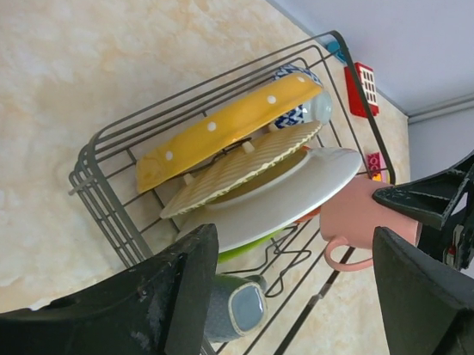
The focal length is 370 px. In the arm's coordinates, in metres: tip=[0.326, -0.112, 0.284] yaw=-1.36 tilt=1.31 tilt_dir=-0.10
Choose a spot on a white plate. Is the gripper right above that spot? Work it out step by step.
White plate: at (249, 216)
Spot straight below the gripper: (56, 270)
Gap right in the image ≈ 0.081 m
Gap up in the image ≈ 0.040 m
Image right, in the arm's axes = (cos(yaw), sin(yaw)) = (cos(-1.36), sin(-1.36)) = (0.209, -0.978)
Image up, in the arm's axes = (-sin(yaw), cos(yaw)) = (0.978, 0.209)
Move = gap right * image right + gap up * image up = 0.081 * (0.209, -0.978) + 0.040 * (0.978, 0.209) = (0.056, -0.071) m
Target = tip + move = (0.326, -0.112) + (0.056, -0.071) = (0.382, -0.183) m
Length of the move = sqrt(0.056^2 + (-0.071)^2) = 0.090 m
Lined up (within 0.02 m)? 0.090 >= 0.02, so no
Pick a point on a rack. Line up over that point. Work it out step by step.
Rack: at (171, 110)
Spot straight below the gripper: (56, 270)
Gap right in the image ≈ 0.085 m
Gap up in the image ≈ 0.187 m
Image right, in the arm's axes = (cos(yaw), sin(yaw)) = (cos(-1.36), sin(-1.36)) = (0.209, -0.978)
Image up, in the arm's axes = (-sin(yaw), cos(yaw)) = (0.978, 0.209)
Move = gap right * image right + gap up * image up = 0.085 * (0.209, -0.978) + 0.187 * (0.978, 0.209) = (0.201, -0.044) m
Target = tip + move = (0.326, -0.112) + (0.201, -0.044) = (0.527, -0.156) m
Length of the move = sqrt(0.201^2 + (-0.044)^2) = 0.206 m
Lined up to begin with (within 0.02 m)? 0.206 >= 0.02, so no
